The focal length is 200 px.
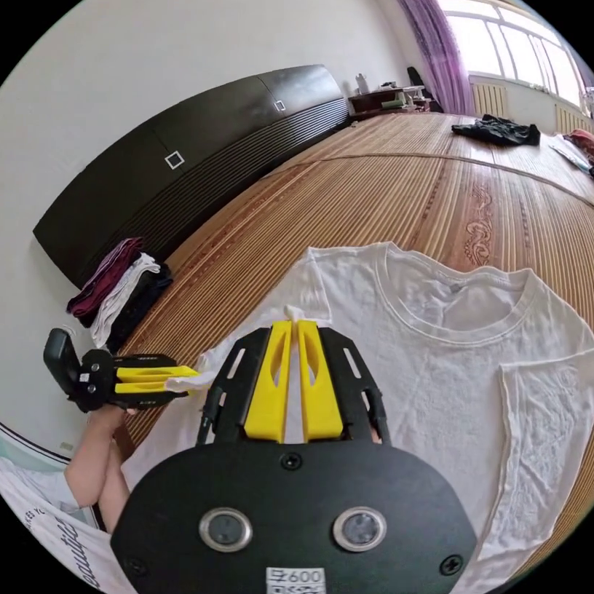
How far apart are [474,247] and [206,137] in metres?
1.498

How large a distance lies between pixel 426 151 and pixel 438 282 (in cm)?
66.3

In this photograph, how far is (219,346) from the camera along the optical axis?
0.414 m

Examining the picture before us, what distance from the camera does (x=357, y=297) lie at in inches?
14.19

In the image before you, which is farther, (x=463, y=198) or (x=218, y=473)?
(x=463, y=198)

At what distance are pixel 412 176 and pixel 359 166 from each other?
239 millimetres

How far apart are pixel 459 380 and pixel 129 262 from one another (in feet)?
3.233

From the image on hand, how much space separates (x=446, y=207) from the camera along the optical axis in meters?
0.387

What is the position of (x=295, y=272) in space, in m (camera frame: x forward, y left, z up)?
(0.455, 0.003, 0.055)

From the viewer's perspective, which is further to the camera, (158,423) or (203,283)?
(203,283)

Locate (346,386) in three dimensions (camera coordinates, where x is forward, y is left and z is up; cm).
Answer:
(7.2, -1.9, -3.4)

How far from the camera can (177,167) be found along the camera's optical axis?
0.989 meters

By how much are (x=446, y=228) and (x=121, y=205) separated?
1506mm

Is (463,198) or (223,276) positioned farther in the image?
(223,276)

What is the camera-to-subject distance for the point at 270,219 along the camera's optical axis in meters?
0.673

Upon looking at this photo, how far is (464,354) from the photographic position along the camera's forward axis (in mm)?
225

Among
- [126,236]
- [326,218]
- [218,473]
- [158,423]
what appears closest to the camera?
[218,473]

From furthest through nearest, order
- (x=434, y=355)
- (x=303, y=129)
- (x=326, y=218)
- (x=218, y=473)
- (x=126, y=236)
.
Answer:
(x=303, y=129)
(x=126, y=236)
(x=326, y=218)
(x=434, y=355)
(x=218, y=473)

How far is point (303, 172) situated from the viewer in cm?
83.8

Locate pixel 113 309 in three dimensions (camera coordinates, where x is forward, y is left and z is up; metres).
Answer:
(0.561, 0.660, -0.043)

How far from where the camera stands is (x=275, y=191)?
828mm

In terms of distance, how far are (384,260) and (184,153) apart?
134.3cm

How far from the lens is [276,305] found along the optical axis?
42.2 centimetres
